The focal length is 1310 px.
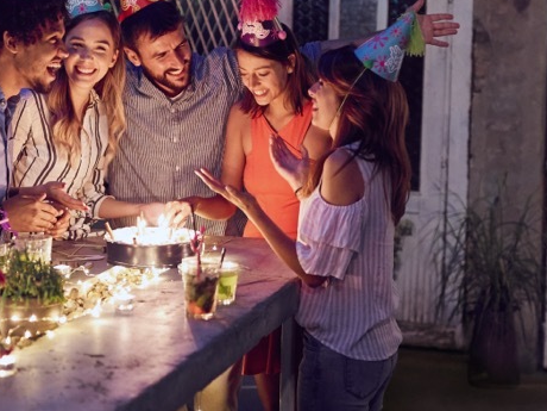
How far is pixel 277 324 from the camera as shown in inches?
157

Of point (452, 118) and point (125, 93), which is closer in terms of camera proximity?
point (125, 93)

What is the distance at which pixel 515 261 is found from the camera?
7037 millimetres

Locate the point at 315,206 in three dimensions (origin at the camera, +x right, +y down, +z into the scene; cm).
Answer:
(12, 0, 379)

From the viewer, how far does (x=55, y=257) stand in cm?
440

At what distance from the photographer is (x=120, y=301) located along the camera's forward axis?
3.83 meters

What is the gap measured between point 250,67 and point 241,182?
520 mm

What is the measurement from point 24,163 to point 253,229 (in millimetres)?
862

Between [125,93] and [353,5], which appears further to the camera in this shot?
[353,5]

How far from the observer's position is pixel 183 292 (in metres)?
3.97

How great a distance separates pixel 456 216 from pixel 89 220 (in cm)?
306

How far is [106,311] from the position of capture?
12.2 ft

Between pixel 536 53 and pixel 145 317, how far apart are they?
410cm

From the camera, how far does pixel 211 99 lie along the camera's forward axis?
4.78 m

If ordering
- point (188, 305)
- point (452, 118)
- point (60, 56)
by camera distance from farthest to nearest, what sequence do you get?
point (452, 118) → point (60, 56) → point (188, 305)

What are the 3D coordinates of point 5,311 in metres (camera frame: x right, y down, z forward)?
(-0.68, 0.27, 3.38)

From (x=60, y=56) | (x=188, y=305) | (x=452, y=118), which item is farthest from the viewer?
(x=452, y=118)

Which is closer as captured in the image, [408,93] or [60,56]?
[60,56]

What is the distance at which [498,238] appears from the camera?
23.8ft

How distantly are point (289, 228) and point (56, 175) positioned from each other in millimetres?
859

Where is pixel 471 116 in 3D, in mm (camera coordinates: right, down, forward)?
(1110, -500, 7291)

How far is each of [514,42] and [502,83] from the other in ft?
0.78

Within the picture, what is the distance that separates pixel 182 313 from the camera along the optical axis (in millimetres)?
3698
